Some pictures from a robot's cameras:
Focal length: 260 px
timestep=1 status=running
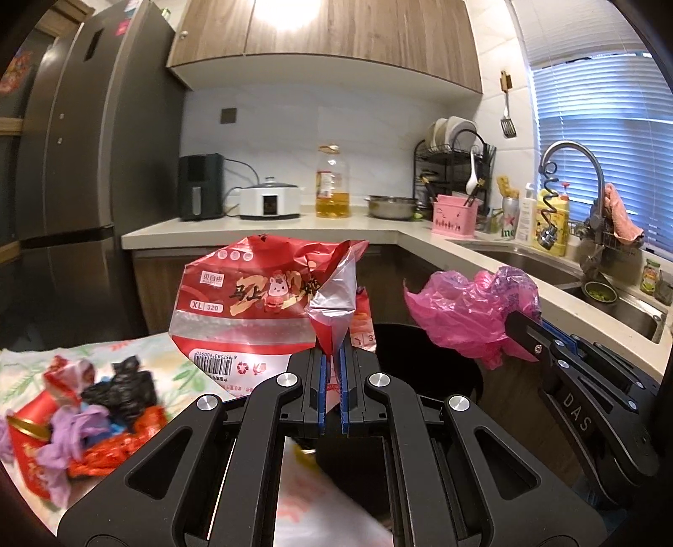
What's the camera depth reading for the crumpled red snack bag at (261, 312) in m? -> 0.146
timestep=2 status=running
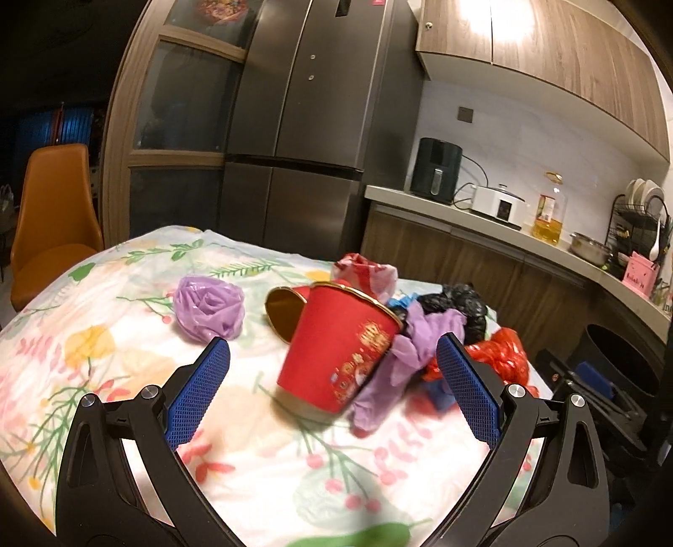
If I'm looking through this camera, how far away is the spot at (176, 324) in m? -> 0.225
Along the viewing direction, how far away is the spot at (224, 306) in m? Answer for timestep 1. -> 0.150
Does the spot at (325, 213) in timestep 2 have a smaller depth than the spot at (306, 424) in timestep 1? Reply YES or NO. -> NO
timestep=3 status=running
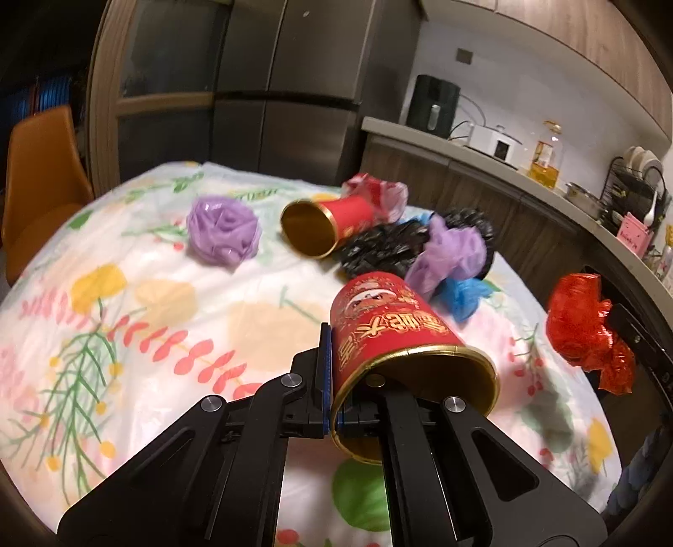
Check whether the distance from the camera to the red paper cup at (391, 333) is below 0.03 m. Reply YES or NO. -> NO
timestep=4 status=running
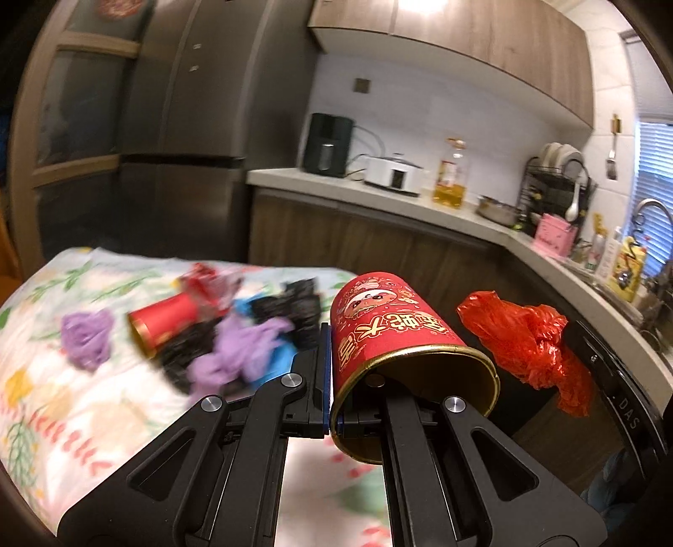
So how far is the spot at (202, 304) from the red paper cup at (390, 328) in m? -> 0.298
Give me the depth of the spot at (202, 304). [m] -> 0.308
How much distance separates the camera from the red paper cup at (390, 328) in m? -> 0.084
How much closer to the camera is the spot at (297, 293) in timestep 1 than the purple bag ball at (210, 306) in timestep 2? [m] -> 0.068
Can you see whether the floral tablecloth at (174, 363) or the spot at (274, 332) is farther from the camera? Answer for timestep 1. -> floral tablecloth at (174, 363)
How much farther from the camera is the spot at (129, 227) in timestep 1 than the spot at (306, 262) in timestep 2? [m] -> 0.229
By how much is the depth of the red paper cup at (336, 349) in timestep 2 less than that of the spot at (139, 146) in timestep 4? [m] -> 0.594
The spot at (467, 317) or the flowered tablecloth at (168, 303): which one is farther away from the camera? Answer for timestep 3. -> spot at (467, 317)
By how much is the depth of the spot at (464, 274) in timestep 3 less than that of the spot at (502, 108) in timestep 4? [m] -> 0.820
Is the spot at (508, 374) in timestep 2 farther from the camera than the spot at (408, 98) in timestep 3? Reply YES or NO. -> NO
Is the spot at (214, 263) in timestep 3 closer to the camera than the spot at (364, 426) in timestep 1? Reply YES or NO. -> NO
